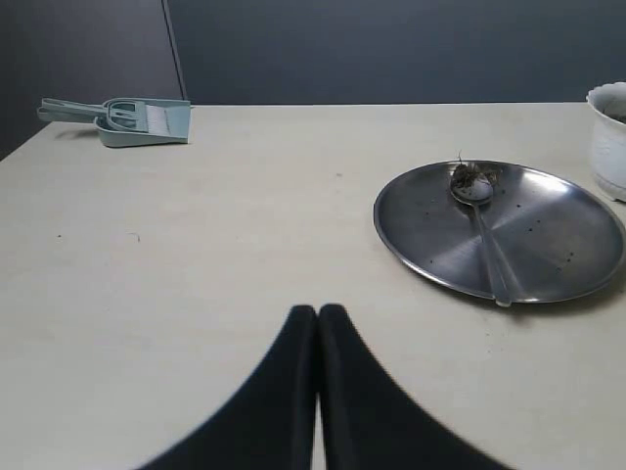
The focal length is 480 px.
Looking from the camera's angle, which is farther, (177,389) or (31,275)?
(31,275)

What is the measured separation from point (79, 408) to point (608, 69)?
0.951 metres

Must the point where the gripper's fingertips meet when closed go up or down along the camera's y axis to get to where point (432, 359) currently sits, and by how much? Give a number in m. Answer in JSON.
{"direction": "down", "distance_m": 0.064}

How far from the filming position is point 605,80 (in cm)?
87.3

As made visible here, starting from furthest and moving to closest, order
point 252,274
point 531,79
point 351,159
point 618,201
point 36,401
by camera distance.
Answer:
point 531,79, point 351,159, point 618,201, point 252,274, point 36,401

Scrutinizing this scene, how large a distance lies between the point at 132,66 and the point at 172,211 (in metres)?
0.663

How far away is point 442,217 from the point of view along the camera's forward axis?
1.451 feet

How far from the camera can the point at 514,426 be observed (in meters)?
0.278

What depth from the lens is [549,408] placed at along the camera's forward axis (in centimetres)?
28.6

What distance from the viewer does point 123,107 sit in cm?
64.6

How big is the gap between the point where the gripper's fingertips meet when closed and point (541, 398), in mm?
233

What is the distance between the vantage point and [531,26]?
2.763ft

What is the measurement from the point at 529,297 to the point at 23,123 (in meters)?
1.076

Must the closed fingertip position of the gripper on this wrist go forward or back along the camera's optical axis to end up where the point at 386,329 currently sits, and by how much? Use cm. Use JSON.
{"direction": "forward", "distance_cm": 22.0}

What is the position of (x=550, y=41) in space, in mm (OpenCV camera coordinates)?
(418, -300, 851)

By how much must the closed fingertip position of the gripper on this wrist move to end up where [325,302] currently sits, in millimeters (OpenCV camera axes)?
(9, 35, 245)

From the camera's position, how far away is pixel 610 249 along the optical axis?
379 mm

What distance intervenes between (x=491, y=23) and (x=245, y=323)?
2.429 feet

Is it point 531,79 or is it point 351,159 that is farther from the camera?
point 531,79

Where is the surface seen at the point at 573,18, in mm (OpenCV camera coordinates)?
(445, -331, 825)

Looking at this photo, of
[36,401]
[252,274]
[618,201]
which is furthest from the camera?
[618,201]

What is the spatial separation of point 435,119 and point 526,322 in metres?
0.348

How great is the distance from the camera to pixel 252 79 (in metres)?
0.968

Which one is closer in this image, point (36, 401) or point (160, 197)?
point (36, 401)

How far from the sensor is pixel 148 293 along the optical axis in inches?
14.95

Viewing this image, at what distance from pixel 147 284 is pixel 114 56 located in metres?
0.767

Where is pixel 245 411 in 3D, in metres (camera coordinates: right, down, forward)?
(-0.010, 0.029, 0.072)
